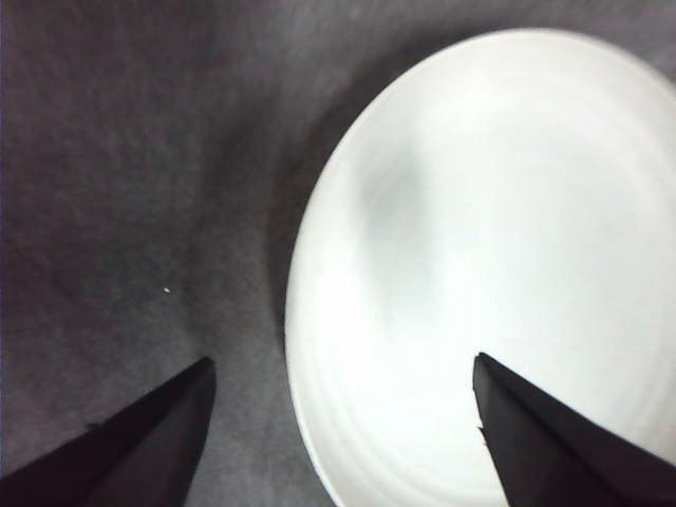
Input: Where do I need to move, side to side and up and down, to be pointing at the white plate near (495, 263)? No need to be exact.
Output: Right by 58 millimetres, then up by 1 millimetre
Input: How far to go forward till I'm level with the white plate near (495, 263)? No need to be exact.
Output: 72 millimetres
